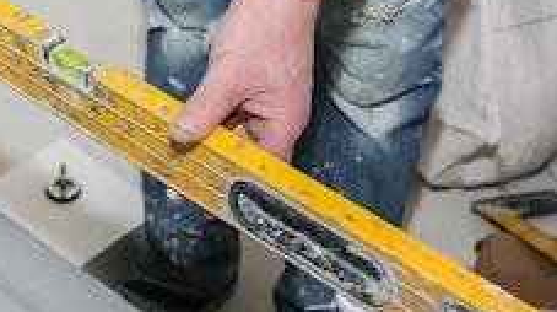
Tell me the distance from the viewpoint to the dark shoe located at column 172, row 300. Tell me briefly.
The depth of the dark shoe located at column 172, row 300 is 9.7 ft.
